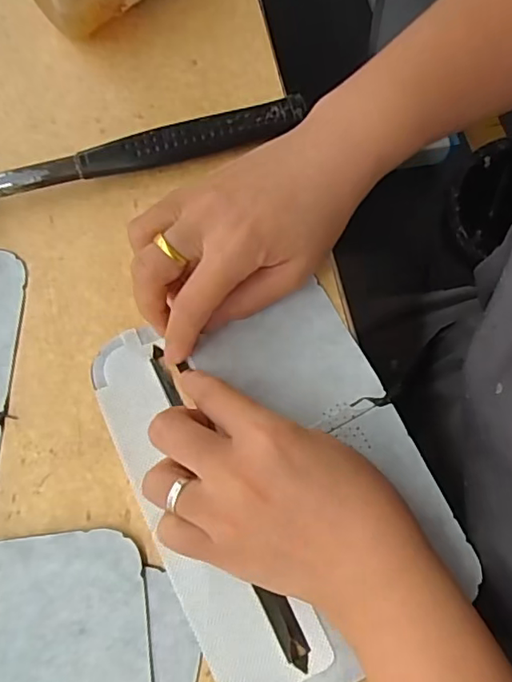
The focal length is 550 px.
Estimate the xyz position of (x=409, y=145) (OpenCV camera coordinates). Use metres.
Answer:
(0.080, -0.100, 0.283)

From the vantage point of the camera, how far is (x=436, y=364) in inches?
15.53

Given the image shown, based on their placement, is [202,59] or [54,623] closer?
[54,623]

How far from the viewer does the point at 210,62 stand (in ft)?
1.152

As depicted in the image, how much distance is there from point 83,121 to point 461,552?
322 mm

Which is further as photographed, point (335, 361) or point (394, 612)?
point (335, 361)

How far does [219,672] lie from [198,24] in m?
0.370

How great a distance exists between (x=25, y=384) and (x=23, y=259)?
7.3cm

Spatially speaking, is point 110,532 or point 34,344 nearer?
point 110,532

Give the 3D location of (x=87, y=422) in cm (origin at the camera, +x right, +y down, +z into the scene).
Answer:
(-8.5, 4.2, 28.4)

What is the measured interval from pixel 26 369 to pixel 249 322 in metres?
0.120

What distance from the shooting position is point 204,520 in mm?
225

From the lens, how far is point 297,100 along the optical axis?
0.316 m

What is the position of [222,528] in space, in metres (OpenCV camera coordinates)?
(-0.013, 0.077, 0.223)

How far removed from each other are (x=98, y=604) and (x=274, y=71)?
1.025 ft

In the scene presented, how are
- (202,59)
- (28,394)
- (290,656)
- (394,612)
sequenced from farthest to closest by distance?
(202,59) → (28,394) → (290,656) → (394,612)

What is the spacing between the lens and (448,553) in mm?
251

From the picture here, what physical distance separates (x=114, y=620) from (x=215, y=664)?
1.97 inches

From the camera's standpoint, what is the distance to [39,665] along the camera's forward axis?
0.805ft

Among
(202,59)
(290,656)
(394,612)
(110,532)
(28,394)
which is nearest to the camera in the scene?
(394,612)

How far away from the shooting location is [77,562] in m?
0.258

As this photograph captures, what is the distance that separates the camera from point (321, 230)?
10.53 inches

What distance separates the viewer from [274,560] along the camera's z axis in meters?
0.216
